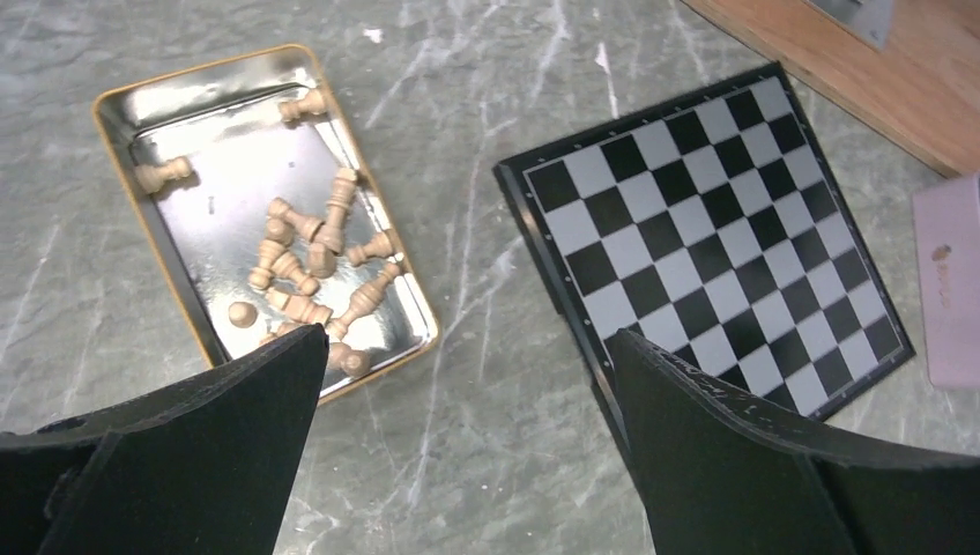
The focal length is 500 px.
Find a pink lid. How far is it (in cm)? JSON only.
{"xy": [948, 289], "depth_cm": 43.3}
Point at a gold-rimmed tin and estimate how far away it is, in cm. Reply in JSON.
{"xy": [430, 330], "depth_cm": 29.5}
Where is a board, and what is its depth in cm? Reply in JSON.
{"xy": [717, 231], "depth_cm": 38.2}
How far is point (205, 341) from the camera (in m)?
0.270
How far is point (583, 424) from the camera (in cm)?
34.8
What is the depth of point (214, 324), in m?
0.292
